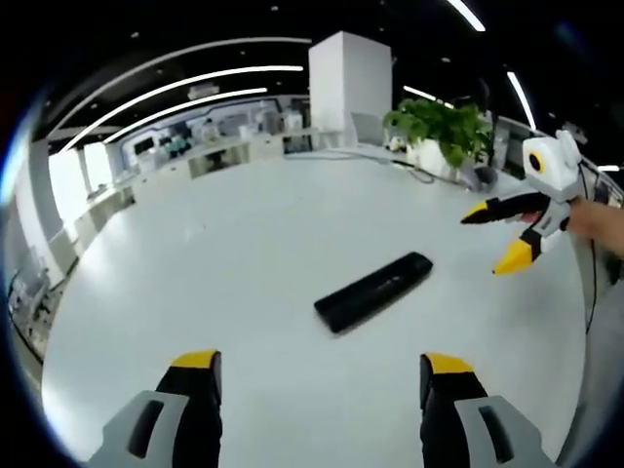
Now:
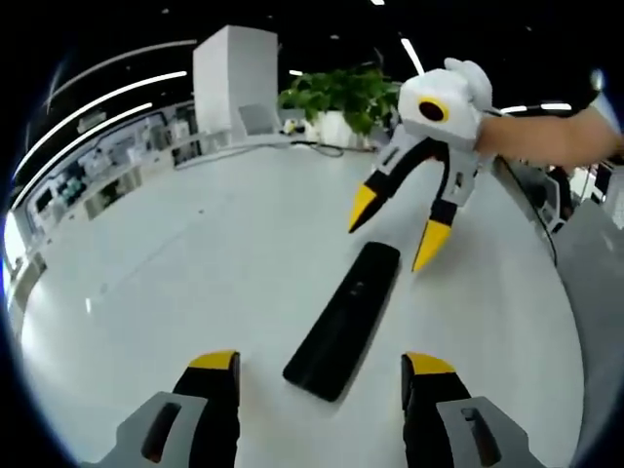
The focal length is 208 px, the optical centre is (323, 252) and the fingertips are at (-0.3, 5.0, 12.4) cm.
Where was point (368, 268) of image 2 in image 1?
[406, 267]
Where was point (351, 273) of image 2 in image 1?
[392, 267]
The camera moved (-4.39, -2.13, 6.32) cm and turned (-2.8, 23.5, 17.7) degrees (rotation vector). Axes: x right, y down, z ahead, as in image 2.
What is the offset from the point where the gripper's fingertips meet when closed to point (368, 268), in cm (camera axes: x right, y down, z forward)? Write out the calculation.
Match in image 1: (406, 267)
Lens distortion: too large to triangulate
Estimated depth ≈ 18.2 cm
Right of the camera = (x − centre x) × depth / focal length = (368 − 323) × 18.2 / 208 = 3.9 cm
Down from the camera = (y − centre y) × depth / focal length = (268 − 252) × 18.2 / 208 = 1.4 cm
From the fingertips = (right, down, depth) − fingertips = (3.9, 1.4, 18.2) − (-0.3, 5.0, 12.4) = (4.2, -3.6, 5.8) cm
Would closing now pinch that exact spot? no
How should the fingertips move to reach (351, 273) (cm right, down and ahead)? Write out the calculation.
Match in image 1: (392, 267)
Lens distortion: small
Without the rotation = (392, 267) rotated by (2.8, -23.5, -17.7) degrees = (305, 249)
Parallax in x = 305 − 351 = -46 px
Pixels from centre = 305 − 323 = -18 px
Depth = (focal length × move right − pixels from centre × move ahead) / parallax = (208 × (-4.39) − (-18) × 6.32) / (-46) = (-913.12 − (-113.76)) / (-46) = -799.36 / (-46) = 17.4 cm
Right of the camera = (x − centre x) × depth / focal length = (351 − 323) × 17.4 / 208 = 2.3 cm
Down from the camera = (y − centre y) × depth / focal length = (273 − 252) × 17.4 / 208 = 1.8 cm
From the fingertips = (right, down, depth) − fingertips = (2.3, 1.8, 17.4) − (-0.3, 5.0, 12.4) = (2.6, -3.2, 5.0) cm
Would closing now pinch that exact spot? no
